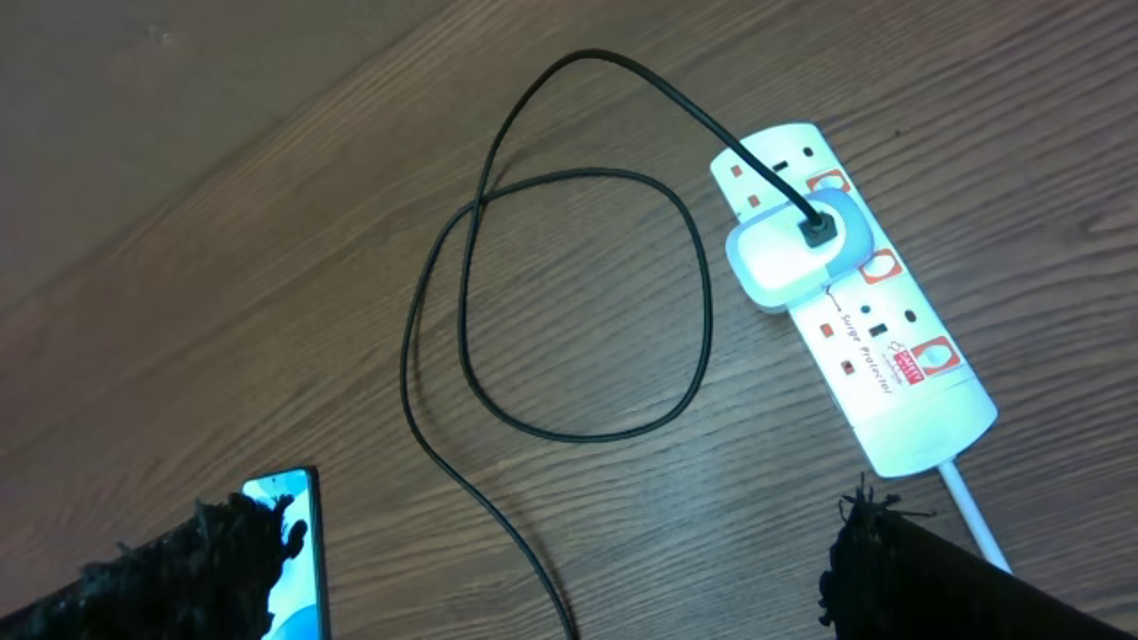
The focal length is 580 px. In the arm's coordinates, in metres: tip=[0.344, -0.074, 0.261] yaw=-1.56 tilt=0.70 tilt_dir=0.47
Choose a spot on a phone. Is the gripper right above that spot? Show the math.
Phone: at (297, 596)
Spot straight below the gripper: (725, 456)
Offset right in the picture ≈ -0.316 m
Offset up in the picture ≈ -0.110 m
Picture right, in the arm's axes = (cos(yaw), sin(yaw)) = (cos(-1.56), sin(-1.56)) = (0.011, -1.000)
Picture up, in the arm's axes = (-sin(yaw), cos(yaw)) = (1.000, 0.011)
Move = offset right × picture right + offset up × picture up = -0.316 × (0.011, -1.000) + (-0.110) × (1.000, 0.011) = (-0.113, 0.315) m
Target = tip + move = (0.344, -0.074) + (-0.113, 0.315) = (0.231, 0.241) m
Length of the move = √((-0.113)² + 0.315²) = 0.335 m
Lined up (within 0.02 m)? 0.335 ≥ 0.02, so no
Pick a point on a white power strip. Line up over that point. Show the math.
White power strip: at (911, 397)
Spot straight below the gripper: (725, 456)
Offset right in the picture ≈ 0.096 m
Offset up in the picture ≈ 0.032 m
Picture right, in the arm's axes = (cos(yaw), sin(yaw)) = (cos(-1.56), sin(-1.56)) = (0.011, -1.000)
Picture up, in the arm's axes = (-sin(yaw), cos(yaw)) = (1.000, 0.011)
Move = offset right × picture right + offset up × picture up = 0.096 × (0.011, -1.000) + 0.032 × (1.000, 0.011) = (0.033, -0.096) m
Target = tip + move = (0.344, -0.074) + (0.033, -0.096) = (0.377, -0.170) m
Length of the move = √(0.033² + (-0.096)²) = 0.102 m
Lined up before moving (within 0.02 m)? 0.102 ≥ 0.02, so no
